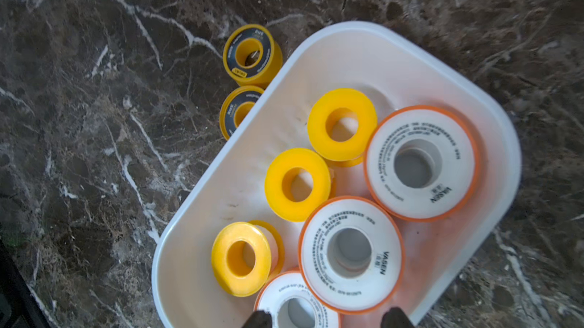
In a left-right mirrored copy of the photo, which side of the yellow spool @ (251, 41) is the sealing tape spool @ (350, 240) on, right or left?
left
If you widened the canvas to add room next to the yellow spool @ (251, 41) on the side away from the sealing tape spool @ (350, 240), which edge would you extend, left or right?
left
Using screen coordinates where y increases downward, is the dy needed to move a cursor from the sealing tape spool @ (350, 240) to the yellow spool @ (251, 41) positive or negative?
negative
